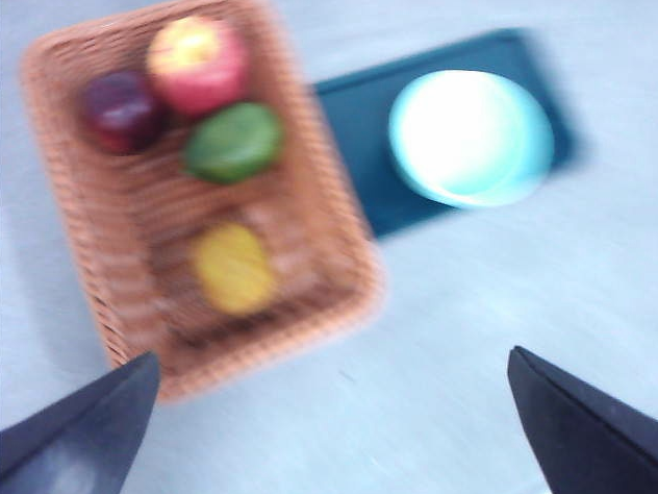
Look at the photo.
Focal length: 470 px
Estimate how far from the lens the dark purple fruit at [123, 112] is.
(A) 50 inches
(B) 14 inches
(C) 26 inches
B
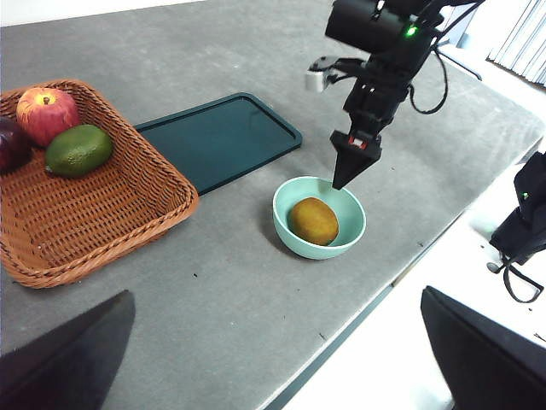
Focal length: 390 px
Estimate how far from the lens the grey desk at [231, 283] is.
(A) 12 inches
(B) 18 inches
B
